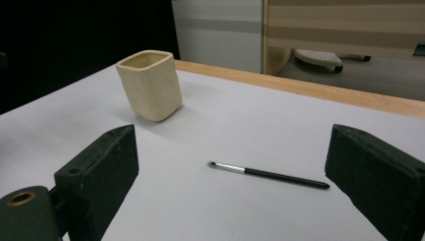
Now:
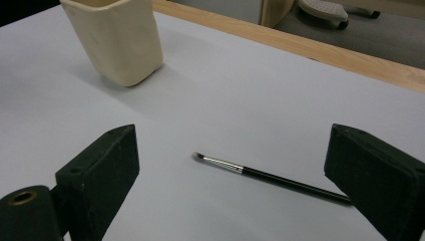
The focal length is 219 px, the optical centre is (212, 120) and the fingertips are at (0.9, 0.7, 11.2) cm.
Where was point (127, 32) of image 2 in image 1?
[159, 83]
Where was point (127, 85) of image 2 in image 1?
[156, 121]
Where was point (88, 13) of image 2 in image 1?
[134, 72]
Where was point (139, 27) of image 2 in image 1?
[167, 79]
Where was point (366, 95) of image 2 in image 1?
[339, 115]
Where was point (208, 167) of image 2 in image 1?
[220, 170]
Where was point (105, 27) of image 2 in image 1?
[145, 80]
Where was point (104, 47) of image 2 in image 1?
[143, 93]
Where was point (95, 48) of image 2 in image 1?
[136, 95]
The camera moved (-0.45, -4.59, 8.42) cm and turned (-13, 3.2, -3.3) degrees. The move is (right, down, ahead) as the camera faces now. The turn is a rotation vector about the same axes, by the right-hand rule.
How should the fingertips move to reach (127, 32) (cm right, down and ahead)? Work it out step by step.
Same point in image 1: (159, 83)
Lens distortion: small
With the camera's turn undone = (159, 83) rotated by (13, -3.2, 3.3) degrees = (146, 24)
Parallax in x = 146 - 127 = 19 px
Pixels from centre = 146 - 212 = -66 px
Depth = (focal length × move right - pixels from centre × move ahead) / parallax = (219 × (-0.45) - (-66) × 8.42) / 19 = (-98.55 - (-555.72)) / 19 = 457.17 / 19 = 24.1 cm
Right of the camera = (x - centre x) × depth / focal length = (127 - 212) × 24.1 / 219 = -9.4 cm
Down from the camera = (y - centre y) × depth / focal length = (32 - 120) × 24.1 / 219 = -9.7 cm
From the fingertips = (right, down, depth) - fingertips = (-9.4, -9.7, 24.1) - (0.9, 0.7, 11.2) = (-10.3, -10.4, 12.9) cm
Between the fingers? no
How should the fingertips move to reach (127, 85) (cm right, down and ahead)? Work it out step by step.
Same point in image 1: (156, 121)
Lens distortion: small
With the camera's turn undone = (156, 121) rotated by (13, -3.2, 3.3) degrees = (143, 66)
Parallax in y = 66 - 85 = -19 px
Pixels from centre = 66 - 120 = -54 px
Depth = (focal length × move down - pixels from centre × move ahead) / parallax = (219 × (-4.59) - (-54) × 8.42) / (-19) = (-1005.21 - (-454.68)) / (-19) = -550.53 / (-19) = 29.0 cm
Right of the camera = (x - centre x) × depth / focal length = (127 - 212) × 29.0 / 219 = -11.3 cm
Down from the camera = (y - centre y) × depth / focal length = (85 - 120) × 29.0 / 219 = -4.6 cm
From the fingertips = (right, down, depth) - fingertips = (-11.3, -4.6, 29.0) - (0.9, 0.7, 11.2) = (-12.2, -5.3, 17.8) cm
Between the fingers? no
